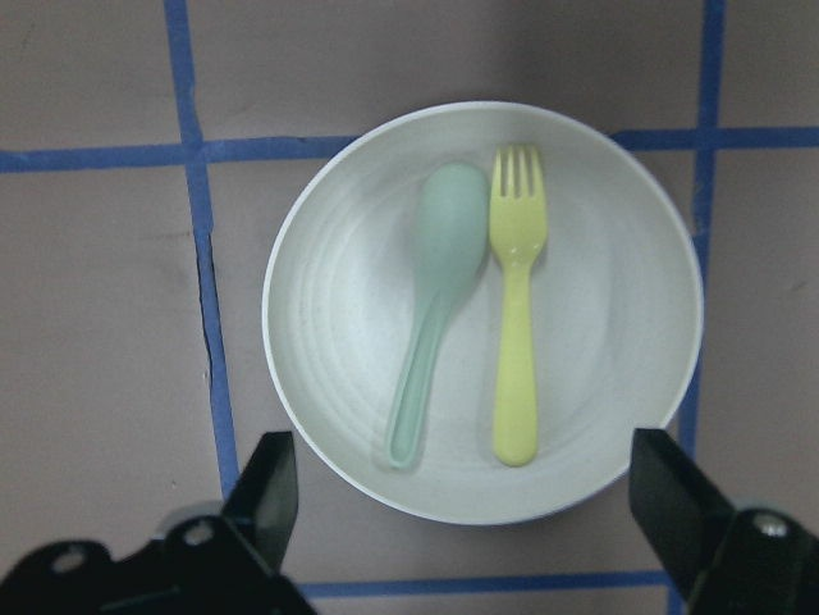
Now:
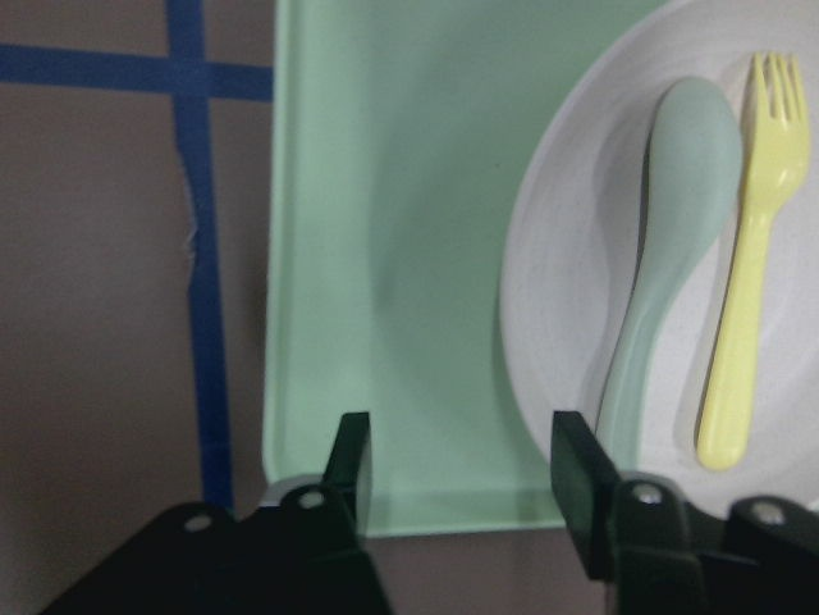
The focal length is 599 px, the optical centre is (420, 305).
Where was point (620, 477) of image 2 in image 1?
on the gripper
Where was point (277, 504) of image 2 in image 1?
on the gripper
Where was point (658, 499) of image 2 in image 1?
on the gripper
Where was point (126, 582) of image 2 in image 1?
on the gripper
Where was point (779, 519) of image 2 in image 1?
on the gripper
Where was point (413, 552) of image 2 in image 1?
out of view
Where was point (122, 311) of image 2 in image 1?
out of view
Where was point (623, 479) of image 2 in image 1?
on the gripper
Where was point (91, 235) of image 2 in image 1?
out of view
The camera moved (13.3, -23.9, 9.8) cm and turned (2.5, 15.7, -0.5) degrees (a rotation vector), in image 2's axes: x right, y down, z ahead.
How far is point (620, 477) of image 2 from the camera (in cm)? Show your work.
Match in image 1: it moves with the camera, so can't triangulate
Estimated depth ≈ 11.8 cm
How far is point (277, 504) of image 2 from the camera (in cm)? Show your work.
Match in image 1: it moves with the camera, so can't triangulate
Estimated depth ≈ 10.9 cm
